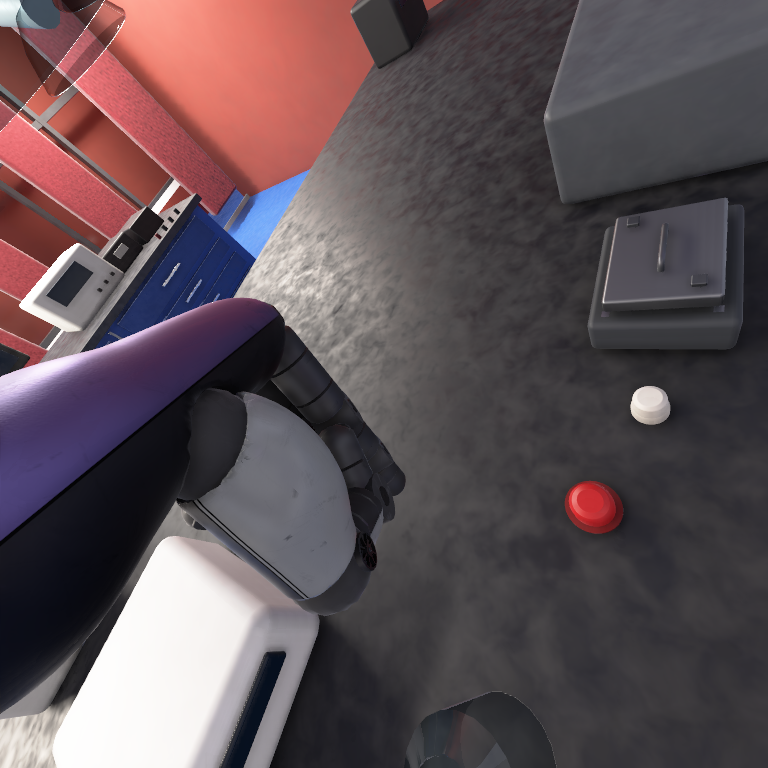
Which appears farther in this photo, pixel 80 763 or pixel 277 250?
pixel 277 250

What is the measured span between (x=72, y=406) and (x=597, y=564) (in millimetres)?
552

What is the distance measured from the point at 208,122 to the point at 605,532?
584.4cm

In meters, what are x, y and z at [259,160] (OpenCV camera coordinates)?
(-1.630, -2.927, 4.775)

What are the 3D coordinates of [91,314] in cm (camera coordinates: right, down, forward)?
(-219.9, -52.2, 274.1)

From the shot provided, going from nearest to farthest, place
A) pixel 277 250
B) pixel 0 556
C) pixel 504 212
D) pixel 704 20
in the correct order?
pixel 0 556 < pixel 704 20 < pixel 504 212 < pixel 277 250

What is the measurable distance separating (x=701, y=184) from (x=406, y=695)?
0.941 meters

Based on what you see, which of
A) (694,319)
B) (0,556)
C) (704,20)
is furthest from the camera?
(704,20)

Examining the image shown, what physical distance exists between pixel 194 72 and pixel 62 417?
218.46 inches

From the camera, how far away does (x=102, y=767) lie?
529mm

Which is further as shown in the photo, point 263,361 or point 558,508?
point 558,508

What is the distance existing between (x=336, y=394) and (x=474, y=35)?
194.3 cm

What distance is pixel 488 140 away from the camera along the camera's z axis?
3.471 ft

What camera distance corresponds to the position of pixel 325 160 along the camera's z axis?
1724 mm

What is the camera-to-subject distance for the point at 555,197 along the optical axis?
80.4 cm

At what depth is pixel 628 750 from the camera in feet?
1.224

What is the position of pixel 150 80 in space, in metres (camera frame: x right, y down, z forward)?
(-2.730, -3.549, 4.263)

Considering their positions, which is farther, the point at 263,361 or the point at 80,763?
the point at 80,763

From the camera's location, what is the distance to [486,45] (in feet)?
4.528

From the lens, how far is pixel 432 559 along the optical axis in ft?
1.870

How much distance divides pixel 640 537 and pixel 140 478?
545mm

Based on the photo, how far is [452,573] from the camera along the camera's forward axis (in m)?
0.544

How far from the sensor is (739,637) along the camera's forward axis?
37.0 cm
